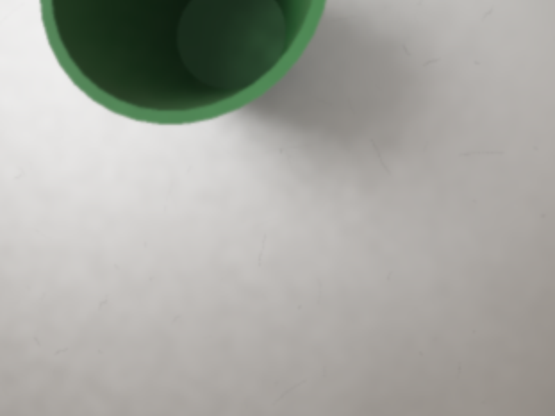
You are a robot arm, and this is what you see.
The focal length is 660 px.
the surface at (429, 49) distance to camera: 23.6 cm
the surface at (22, 4) to the surface at (339, 261) straight line: 16.1 cm
camera depth of the surface at (493, 379): 25.1 cm
